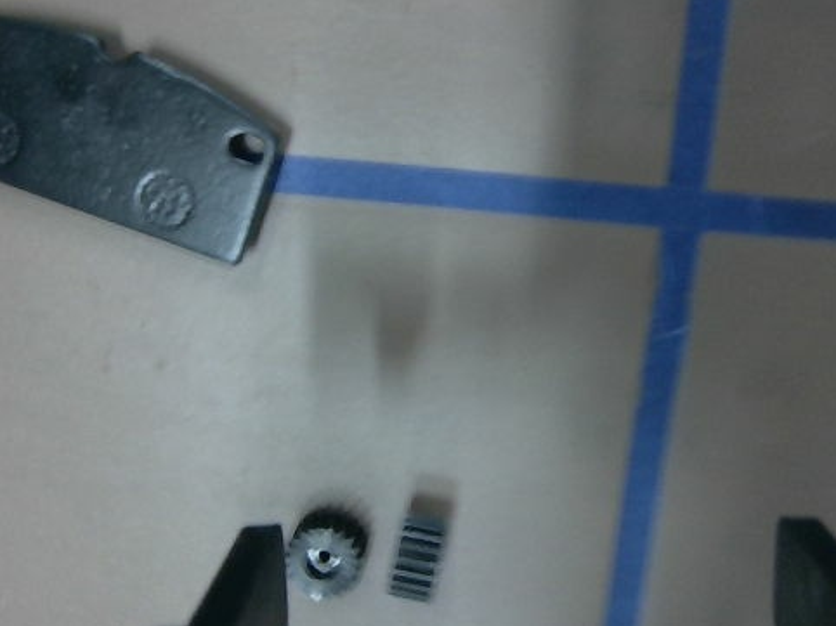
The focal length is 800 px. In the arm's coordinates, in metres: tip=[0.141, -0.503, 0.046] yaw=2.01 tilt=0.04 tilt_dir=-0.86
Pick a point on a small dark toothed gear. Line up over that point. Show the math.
Small dark toothed gear: at (325, 559)
Going straight down, the gripper lands at: (518, 438)
Error right in the picture ≈ -0.052 m
Error up in the picture ≈ -0.032 m
Picture right, in the arm's axes = (cos(yaw), sin(yaw)) = (cos(2.01), sin(2.01)) = (-0.425, 0.905)
Picture up, in the arm's axes = (-sin(yaw), cos(yaw)) = (-0.905, -0.425)
Move = error right × picture right + error up × picture up = -0.052 × (-0.425, 0.905) + (-0.032) × (-0.905, -0.425) = (0.051, -0.033) m
New position = tip + move = (0.141, -0.503) + (0.051, -0.033) = (0.192, -0.536) m
Length of the move = √(0.051² + (-0.033)²) = 0.061 m
Lined up to begin with (within 0.02 m)? 0.061 ≥ 0.02, so no
